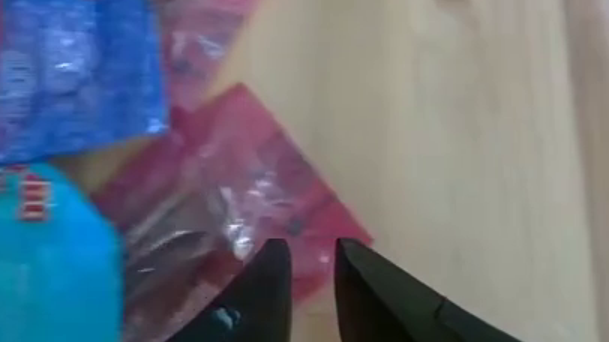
Q1. distance camera the surface at (365, 293)
[A] 13.4 cm [B] 21.4 cm [C] 8.4 cm
A1. [C]

Q2. Could you estimate how far the surface at (77, 330) is from the camera?
[A] 42.4 cm [B] 10.2 cm [C] 5.0 cm [D] 20.8 cm
A2. [B]

Q3. From where this photo was taken, how far away is the surface at (521, 122)?
[A] 27.1 cm [B] 13.5 cm
A3. [B]

Q4. Depth reading at the surface at (317, 167)?
[A] 28.0 cm [B] 18.9 cm [C] 12.8 cm
A4. [C]

